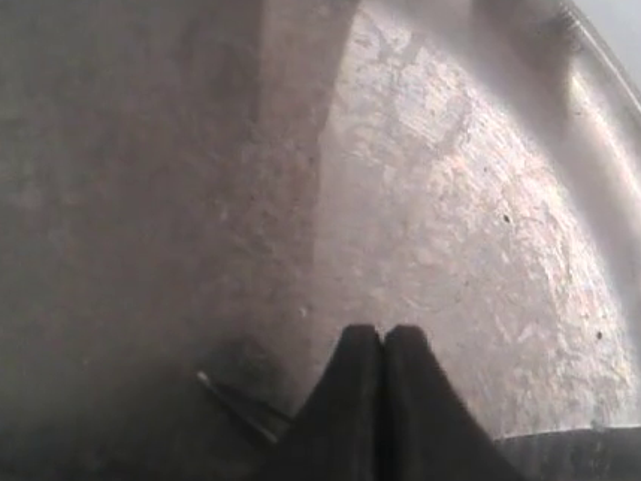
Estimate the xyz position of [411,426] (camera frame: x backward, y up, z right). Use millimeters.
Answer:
(-87, -21, 11)

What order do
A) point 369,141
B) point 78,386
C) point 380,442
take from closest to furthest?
point 380,442
point 78,386
point 369,141

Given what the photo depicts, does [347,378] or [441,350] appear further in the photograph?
[441,350]

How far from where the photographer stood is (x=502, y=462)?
3.14 inches

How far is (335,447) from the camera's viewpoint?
0.272 ft

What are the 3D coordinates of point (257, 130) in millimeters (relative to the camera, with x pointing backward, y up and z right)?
(-138, 21, -12)

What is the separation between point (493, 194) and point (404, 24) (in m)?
0.045

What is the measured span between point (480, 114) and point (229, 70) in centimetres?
6.5

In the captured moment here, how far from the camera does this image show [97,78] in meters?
0.124

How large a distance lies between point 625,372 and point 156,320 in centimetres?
12.2

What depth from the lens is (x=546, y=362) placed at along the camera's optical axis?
17.1 centimetres

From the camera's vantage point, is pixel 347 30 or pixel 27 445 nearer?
pixel 27 445

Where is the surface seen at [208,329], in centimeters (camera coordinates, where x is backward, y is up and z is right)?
(-12.9, -1.5, -1.9)

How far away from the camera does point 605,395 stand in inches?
7.10

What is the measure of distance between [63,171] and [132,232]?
1.4 centimetres

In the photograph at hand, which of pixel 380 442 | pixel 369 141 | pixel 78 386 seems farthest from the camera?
pixel 369 141

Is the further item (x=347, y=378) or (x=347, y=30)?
(x=347, y=30)

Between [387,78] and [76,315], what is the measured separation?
8.0 cm

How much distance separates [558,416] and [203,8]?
0.389 ft

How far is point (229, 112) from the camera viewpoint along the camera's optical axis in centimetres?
13.6

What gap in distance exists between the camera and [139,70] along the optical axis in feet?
0.420

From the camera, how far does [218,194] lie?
13.3cm

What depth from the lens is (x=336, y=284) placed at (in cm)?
14.4
